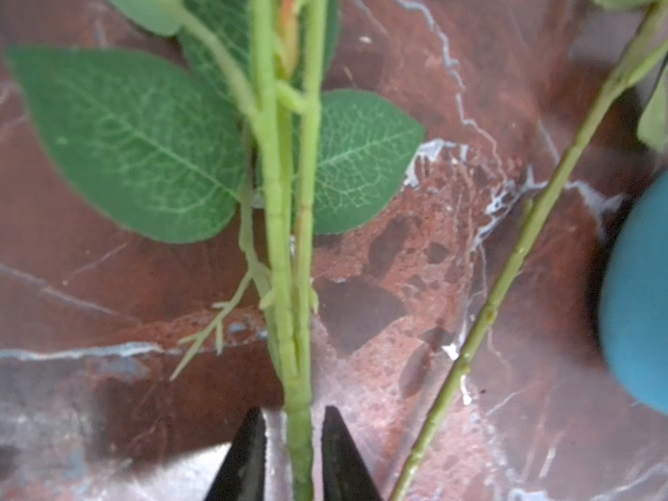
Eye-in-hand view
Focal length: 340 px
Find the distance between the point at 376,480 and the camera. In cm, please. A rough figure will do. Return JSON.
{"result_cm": 12}
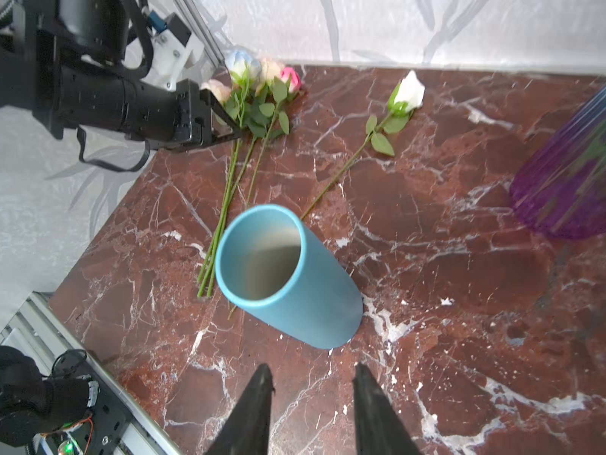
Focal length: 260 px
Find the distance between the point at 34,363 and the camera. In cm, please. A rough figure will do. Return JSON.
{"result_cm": 36}
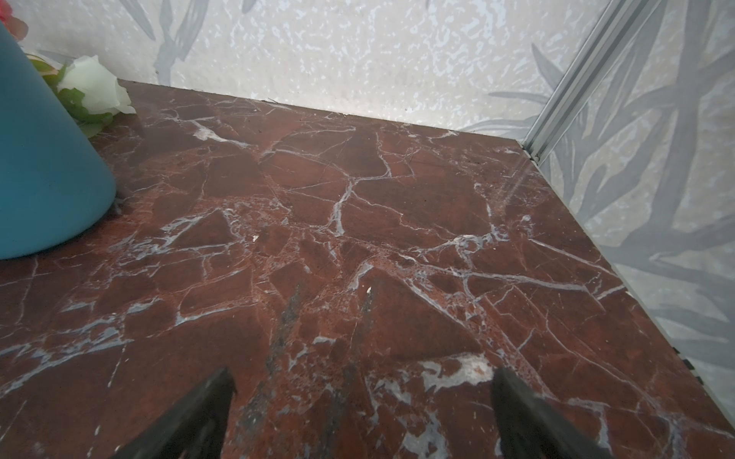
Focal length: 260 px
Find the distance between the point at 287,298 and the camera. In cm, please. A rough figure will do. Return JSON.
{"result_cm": 19}
